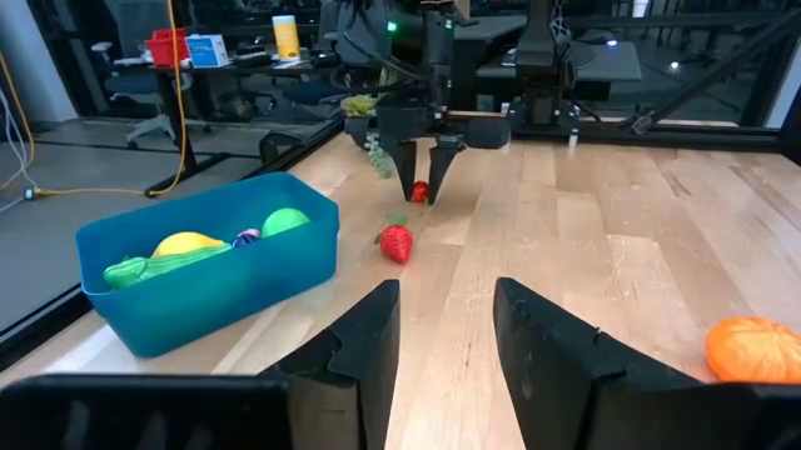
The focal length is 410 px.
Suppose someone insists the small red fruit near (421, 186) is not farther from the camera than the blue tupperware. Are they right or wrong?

wrong

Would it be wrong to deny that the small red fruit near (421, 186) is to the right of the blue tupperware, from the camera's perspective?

yes

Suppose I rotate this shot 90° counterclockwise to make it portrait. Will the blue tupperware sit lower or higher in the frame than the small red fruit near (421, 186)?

lower

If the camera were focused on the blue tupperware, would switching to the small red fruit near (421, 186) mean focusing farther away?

yes

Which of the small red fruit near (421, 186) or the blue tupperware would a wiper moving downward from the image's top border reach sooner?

the small red fruit

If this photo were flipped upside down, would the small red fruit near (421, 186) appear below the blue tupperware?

yes

